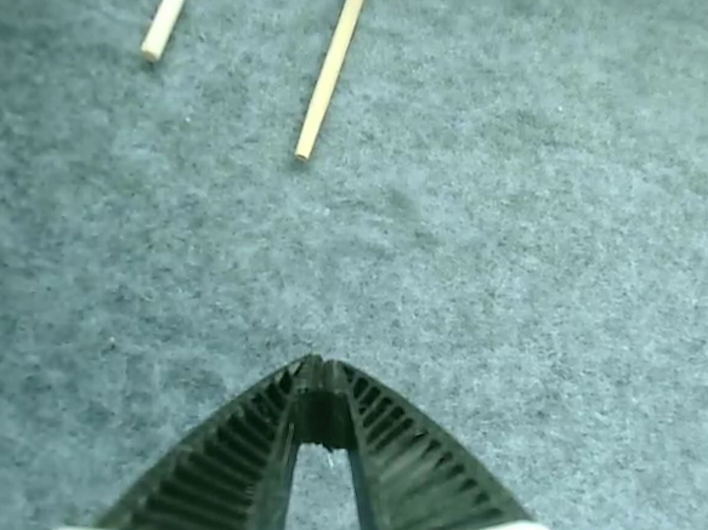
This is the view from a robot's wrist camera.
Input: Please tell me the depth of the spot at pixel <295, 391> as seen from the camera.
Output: ~116 millimeters
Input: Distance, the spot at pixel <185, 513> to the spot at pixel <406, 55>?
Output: ~188 millimeters
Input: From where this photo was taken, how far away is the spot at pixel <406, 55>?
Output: ~219 millimeters
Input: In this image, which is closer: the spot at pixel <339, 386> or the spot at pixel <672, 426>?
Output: the spot at pixel <339, 386>
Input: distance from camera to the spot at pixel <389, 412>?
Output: ~107 millimeters
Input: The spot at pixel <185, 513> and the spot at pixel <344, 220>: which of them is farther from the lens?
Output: the spot at pixel <344, 220>
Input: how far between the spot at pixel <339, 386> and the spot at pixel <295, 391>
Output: ~9 millimeters
